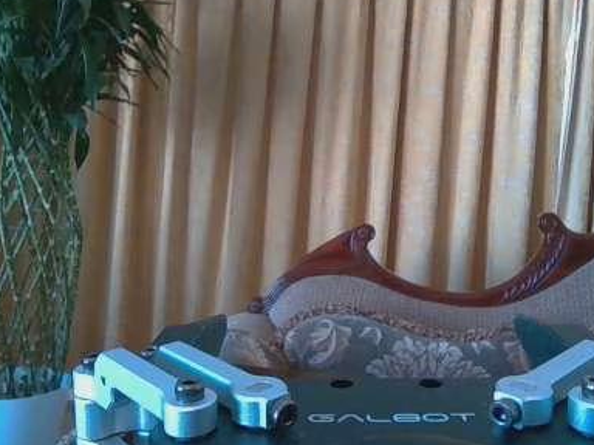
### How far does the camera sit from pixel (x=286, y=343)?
167.1 centimetres.

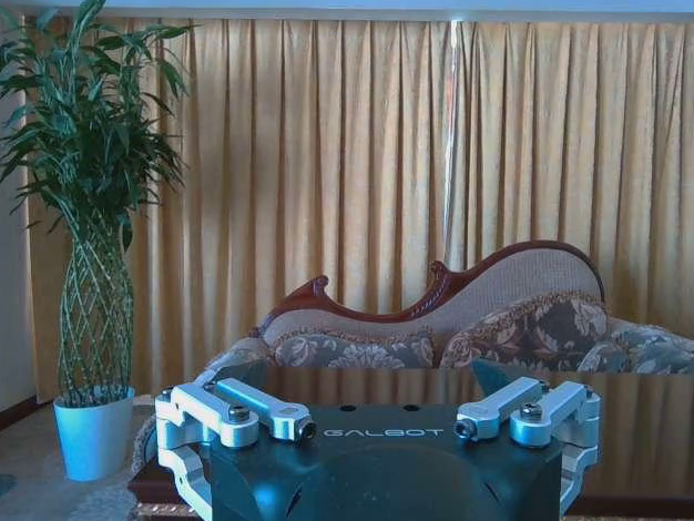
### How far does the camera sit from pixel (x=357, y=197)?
262.4 centimetres.

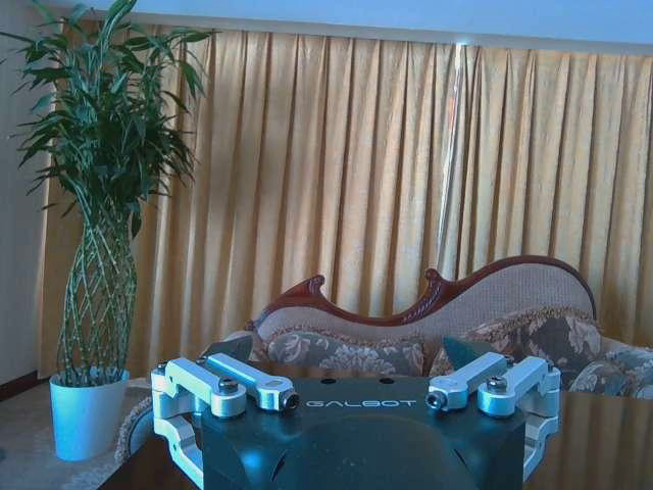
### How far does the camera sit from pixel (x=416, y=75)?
250.6 centimetres.

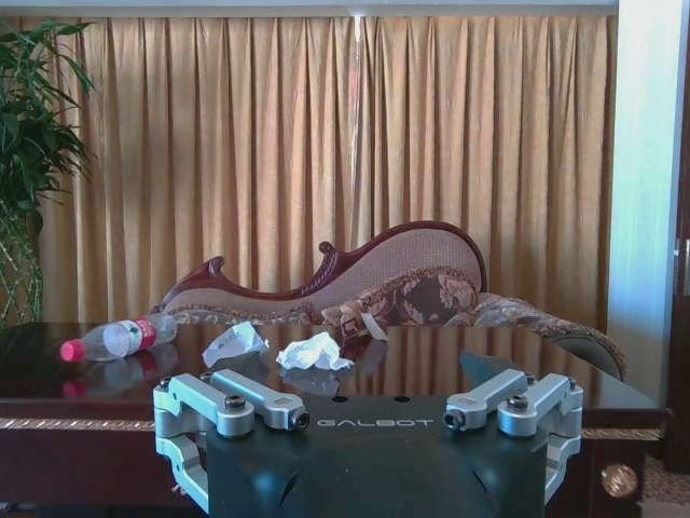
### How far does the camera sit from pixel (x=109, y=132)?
266.2 centimetres.

